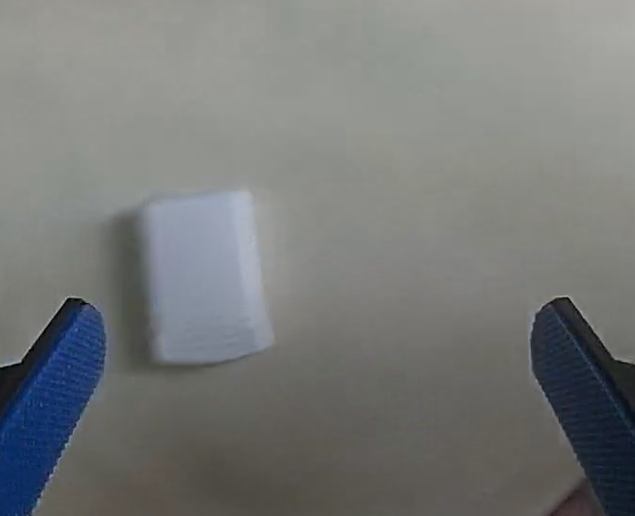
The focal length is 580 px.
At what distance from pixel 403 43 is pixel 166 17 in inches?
3.00

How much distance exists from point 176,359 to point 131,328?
1.5cm

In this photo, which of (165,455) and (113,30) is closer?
(165,455)

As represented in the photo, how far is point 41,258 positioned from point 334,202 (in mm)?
88

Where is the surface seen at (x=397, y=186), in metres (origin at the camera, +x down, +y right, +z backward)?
(-0.020, 0.022, -0.160)

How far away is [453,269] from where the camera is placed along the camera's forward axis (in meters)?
0.156

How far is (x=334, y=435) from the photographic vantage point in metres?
0.150

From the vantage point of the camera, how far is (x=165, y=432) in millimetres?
151

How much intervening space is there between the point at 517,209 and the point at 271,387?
8.3 centimetres

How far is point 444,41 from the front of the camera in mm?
167

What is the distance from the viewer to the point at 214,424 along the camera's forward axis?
0.495 ft

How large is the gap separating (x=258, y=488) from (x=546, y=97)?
0.140 metres

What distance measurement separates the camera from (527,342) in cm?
15.3

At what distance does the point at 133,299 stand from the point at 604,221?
0.136 m

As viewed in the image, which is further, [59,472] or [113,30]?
[113,30]

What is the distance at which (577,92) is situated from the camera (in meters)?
0.164

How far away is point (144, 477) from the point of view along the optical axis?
149 millimetres

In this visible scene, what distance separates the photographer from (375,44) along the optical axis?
0.549ft

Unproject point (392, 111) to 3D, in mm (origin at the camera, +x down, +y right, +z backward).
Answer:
(-42, 22, -164)

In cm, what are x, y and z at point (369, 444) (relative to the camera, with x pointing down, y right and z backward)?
(5.0, 1.3, -15.0)

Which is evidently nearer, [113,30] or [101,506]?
[101,506]
